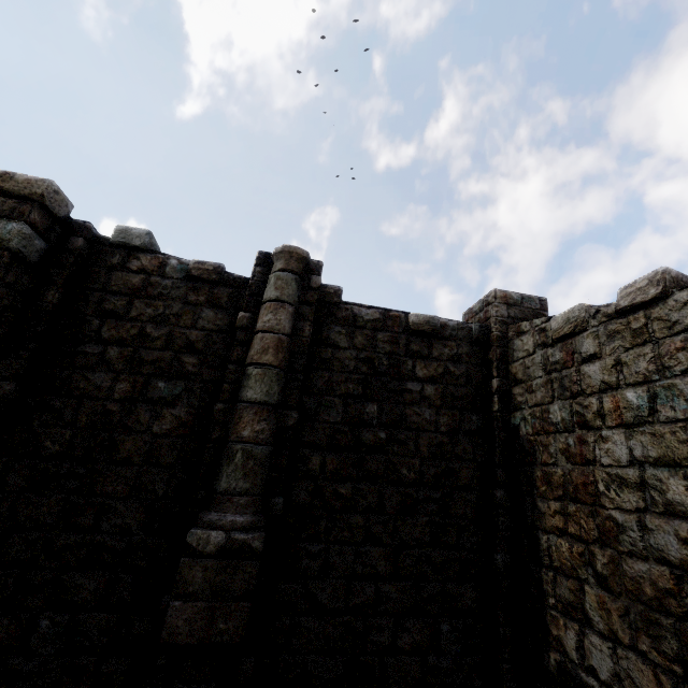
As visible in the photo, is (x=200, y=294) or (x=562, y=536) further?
(x=200, y=294)

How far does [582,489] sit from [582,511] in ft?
0.90

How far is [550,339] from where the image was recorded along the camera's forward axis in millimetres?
5789

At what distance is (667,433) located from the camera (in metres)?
3.77

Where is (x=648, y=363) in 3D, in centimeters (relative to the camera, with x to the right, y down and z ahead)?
(364, 24, 411)

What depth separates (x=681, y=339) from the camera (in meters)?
3.81

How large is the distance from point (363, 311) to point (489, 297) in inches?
111

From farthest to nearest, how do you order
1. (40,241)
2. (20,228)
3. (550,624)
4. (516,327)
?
(516,327)
(40,241)
(20,228)
(550,624)

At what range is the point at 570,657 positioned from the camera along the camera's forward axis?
14.5ft

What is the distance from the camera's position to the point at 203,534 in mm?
4547

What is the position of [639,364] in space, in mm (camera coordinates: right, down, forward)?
(3619, 257, 4219)

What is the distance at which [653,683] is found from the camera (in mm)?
3484

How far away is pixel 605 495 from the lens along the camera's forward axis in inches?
171

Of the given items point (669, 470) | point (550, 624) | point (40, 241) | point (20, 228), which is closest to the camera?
point (669, 470)

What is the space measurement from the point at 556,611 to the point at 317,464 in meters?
3.90

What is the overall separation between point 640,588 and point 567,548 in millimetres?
1005

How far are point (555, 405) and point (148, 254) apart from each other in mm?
7631

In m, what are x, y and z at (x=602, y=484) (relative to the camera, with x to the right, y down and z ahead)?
(3.31, 1.80, 4.40)

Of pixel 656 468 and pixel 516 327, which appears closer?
pixel 656 468

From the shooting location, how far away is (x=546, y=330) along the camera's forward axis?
593 cm

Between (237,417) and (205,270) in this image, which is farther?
(205,270)

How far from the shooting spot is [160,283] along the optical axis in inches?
253

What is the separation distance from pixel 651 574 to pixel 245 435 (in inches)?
202
